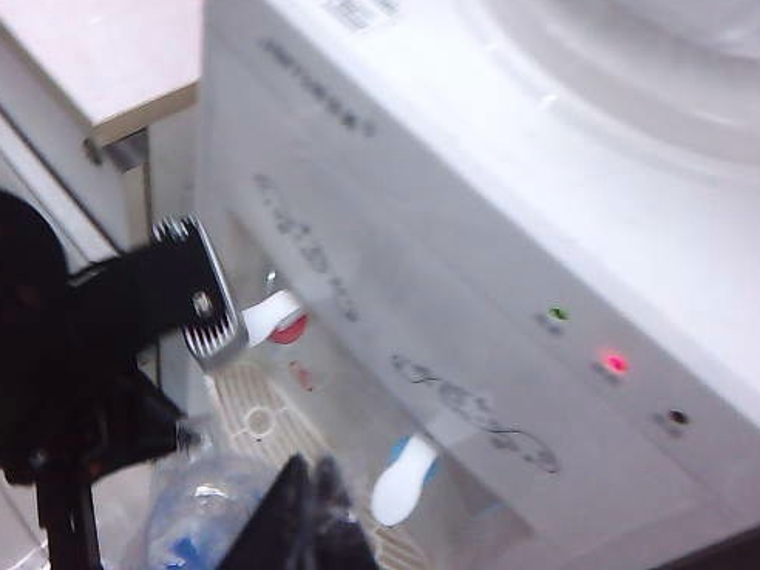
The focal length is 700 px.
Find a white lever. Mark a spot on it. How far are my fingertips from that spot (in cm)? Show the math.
Where the fingertips would meet: pixel (304, 470), depth ≈ 9.6 cm
White lever: pixel (397, 491), depth ≈ 32.8 cm
Forward = object depth - fingertip depth = 32.8 - 9.6 = 23.2 cm
Right of the fingertips ≈ 2.2 cm
Down from the fingertips ≈ 10.0 cm
Straight-line distance = √(forward² + right² + down²) = √(23.2² + 2.2² + 10.0²) = 25.4 cm
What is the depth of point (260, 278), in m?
0.43
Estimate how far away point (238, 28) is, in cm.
30.0
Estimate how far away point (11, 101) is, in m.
0.66
